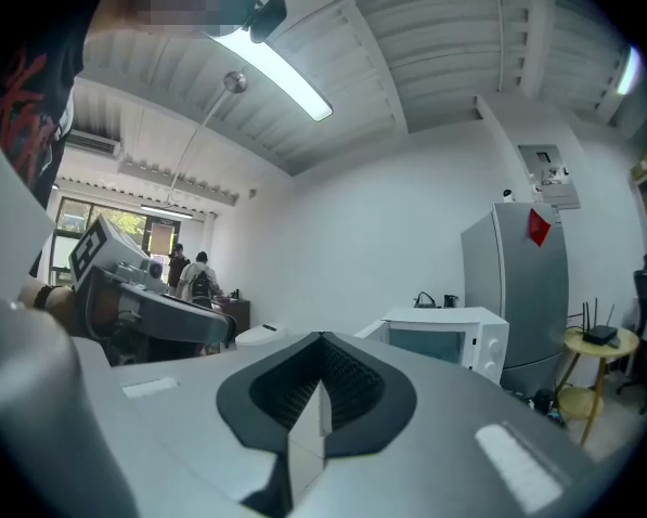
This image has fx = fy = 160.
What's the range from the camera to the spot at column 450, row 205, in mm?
1230 mm.

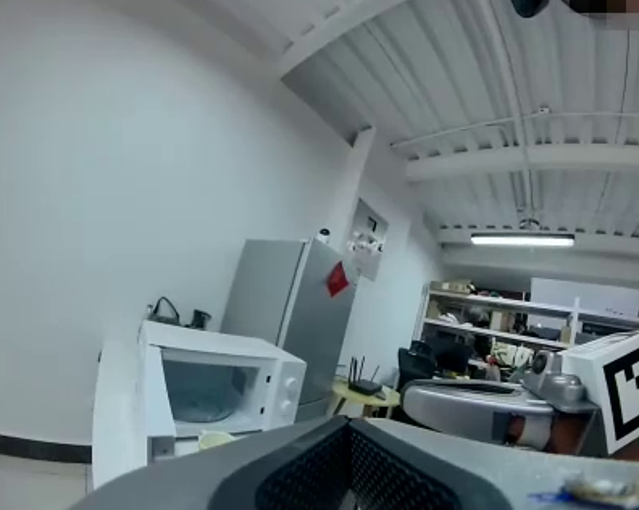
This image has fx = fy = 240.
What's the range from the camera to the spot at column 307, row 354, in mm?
1180 mm.

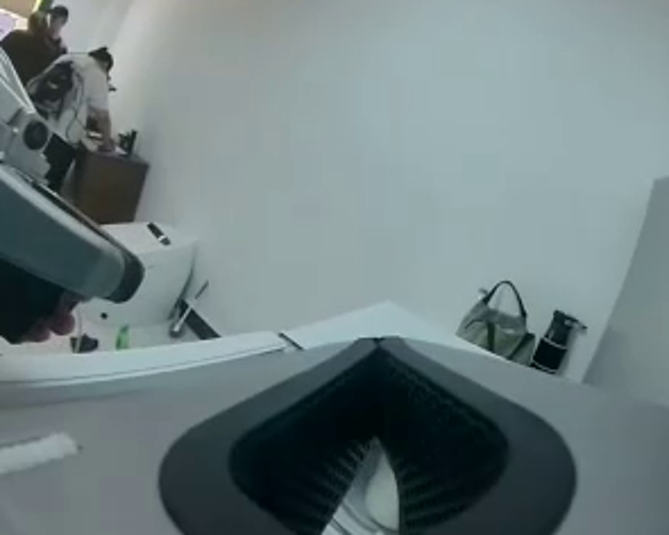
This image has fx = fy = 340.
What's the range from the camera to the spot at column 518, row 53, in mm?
975 mm.

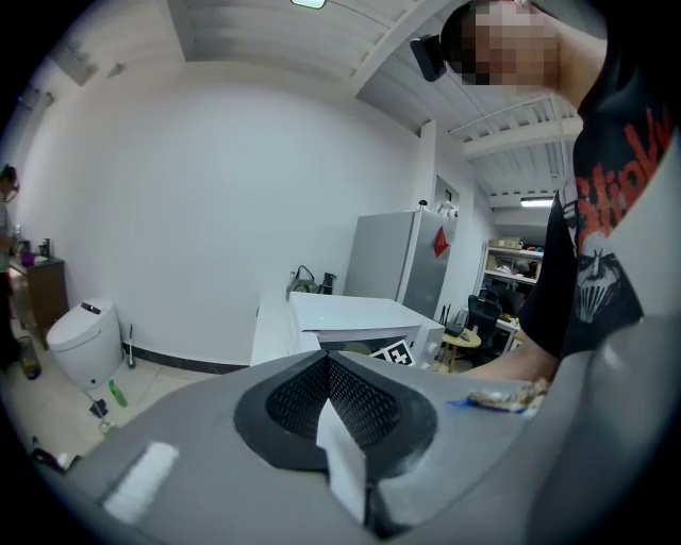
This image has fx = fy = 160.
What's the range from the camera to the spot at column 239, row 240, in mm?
939 mm.

